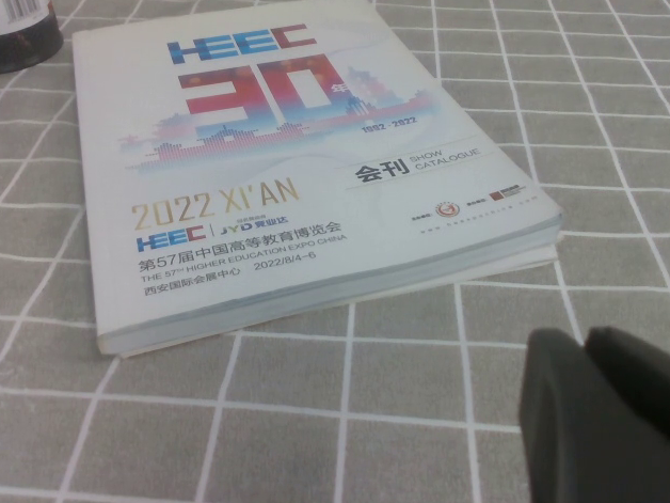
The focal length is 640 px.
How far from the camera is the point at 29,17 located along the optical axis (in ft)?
1.455

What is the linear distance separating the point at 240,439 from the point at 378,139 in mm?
186

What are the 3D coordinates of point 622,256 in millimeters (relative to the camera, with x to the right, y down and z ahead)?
(137, 3, 312)

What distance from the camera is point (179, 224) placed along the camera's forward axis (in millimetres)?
303

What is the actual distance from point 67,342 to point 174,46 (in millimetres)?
244

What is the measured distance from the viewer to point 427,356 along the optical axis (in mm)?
267

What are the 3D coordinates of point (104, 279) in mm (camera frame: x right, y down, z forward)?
(-100, 12, 278)

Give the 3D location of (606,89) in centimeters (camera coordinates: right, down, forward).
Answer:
(17.9, -10.7, 43.3)

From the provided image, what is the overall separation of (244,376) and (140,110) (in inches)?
7.74

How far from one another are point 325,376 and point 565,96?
27.3 centimetres

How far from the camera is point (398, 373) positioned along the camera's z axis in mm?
260

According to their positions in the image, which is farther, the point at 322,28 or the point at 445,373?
the point at 322,28

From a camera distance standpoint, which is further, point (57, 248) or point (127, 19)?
point (127, 19)

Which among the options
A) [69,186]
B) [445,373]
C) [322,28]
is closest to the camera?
[445,373]

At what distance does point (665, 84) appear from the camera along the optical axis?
43.8 cm

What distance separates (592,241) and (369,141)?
12.6 centimetres

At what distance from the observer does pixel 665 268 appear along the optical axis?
12.06 inches

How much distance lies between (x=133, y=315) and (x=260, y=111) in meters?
0.163

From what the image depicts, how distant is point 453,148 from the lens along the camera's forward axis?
346 mm

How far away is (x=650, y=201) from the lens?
344 millimetres

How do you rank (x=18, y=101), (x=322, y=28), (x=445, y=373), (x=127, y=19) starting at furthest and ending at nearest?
(x=127, y=19)
(x=322, y=28)
(x=18, y=101)
(x=445, y=373)

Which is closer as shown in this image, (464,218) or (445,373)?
(445,373)

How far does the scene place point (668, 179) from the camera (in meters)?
0.358
